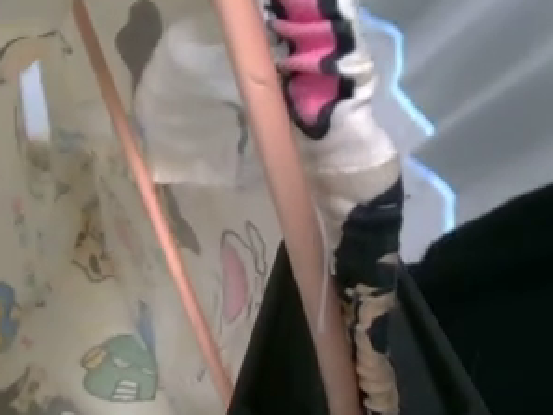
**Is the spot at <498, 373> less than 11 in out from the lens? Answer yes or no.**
No.

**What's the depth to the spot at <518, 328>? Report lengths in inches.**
21.5

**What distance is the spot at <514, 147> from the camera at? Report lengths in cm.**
124.9

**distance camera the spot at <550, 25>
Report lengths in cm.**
114.1

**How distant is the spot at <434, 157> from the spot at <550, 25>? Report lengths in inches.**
15.0

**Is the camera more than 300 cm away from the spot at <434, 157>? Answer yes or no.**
No.

